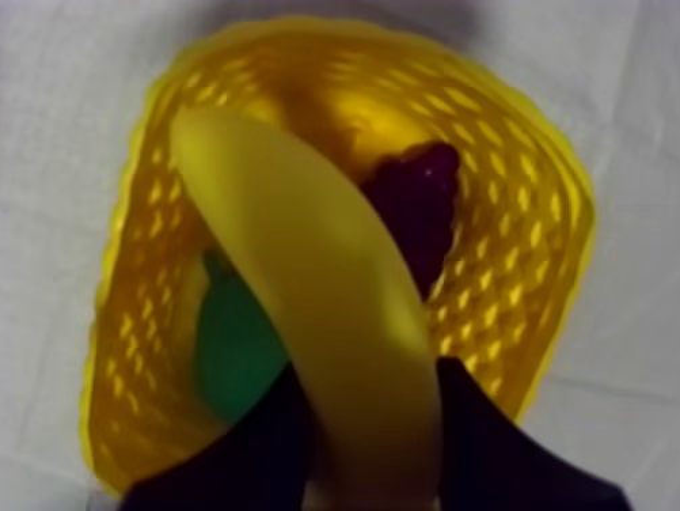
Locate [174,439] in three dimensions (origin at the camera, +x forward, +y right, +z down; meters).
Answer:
(0.222, -0.077, 0.083)

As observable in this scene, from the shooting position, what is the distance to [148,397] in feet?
0.720

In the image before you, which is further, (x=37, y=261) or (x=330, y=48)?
(x=37, y=261)

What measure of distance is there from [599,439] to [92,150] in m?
0.391

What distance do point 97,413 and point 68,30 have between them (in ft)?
0.640

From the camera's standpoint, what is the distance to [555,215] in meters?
0.217

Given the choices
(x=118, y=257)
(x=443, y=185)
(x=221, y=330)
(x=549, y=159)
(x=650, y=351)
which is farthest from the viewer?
(x=650, y=351)

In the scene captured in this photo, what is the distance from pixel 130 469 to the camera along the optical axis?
19.6 centimetres

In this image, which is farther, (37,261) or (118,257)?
(37,261)

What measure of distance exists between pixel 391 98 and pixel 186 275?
0.133 m

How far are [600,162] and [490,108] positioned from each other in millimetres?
137

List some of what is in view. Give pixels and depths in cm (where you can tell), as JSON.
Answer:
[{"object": "banana", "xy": [308, 272]}, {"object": "yellow basket", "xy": [562, 218], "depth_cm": 21.2}]

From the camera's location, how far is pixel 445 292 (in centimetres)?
28.3

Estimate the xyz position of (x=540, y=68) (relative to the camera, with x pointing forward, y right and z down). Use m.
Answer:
(0.277, 0.115, -0.109)

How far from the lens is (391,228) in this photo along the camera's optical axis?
9.66 inches

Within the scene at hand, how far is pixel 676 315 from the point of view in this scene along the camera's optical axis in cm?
33.3

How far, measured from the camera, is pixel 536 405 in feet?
1.082

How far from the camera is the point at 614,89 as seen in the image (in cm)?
28.6
